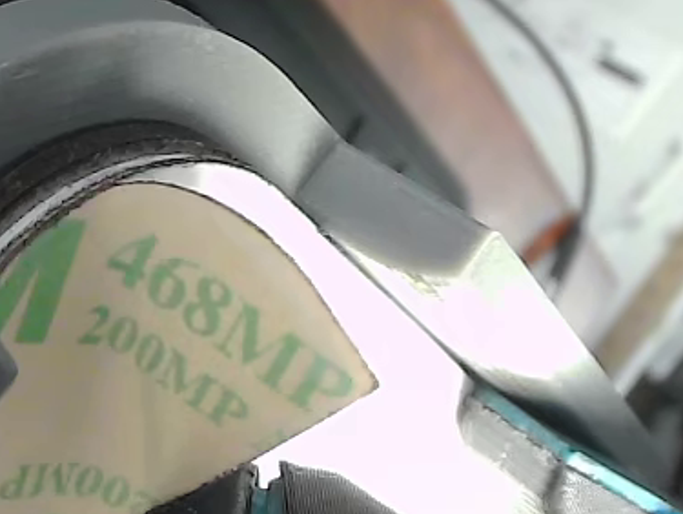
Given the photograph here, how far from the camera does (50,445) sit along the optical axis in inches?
4.29

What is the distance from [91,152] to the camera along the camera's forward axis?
0.334ft

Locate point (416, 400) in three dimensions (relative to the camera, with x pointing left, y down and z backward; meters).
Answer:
(-0.009, 0.017, -0.154)

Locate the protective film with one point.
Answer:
(121, 394)

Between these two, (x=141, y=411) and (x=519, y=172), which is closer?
(x=141, y=411)

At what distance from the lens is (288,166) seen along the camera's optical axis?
0.125 metres

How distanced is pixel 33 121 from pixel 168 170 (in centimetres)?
1.2

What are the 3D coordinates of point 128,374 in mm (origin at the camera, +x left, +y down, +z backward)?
(19, 11, -112)

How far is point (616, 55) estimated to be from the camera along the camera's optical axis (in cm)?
166.9

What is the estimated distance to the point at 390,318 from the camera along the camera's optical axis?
141 millimetres

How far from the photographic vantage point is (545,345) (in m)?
0.137

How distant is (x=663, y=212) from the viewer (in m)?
1.581

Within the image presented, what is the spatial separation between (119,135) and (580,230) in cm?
88.9

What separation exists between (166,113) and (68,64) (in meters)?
0.013

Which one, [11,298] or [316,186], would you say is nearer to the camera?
[11,298]

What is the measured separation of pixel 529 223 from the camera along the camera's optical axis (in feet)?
2.908

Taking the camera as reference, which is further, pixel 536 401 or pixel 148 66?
pixel 536 401

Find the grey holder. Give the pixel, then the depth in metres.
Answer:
(48,68), 0.100 metres
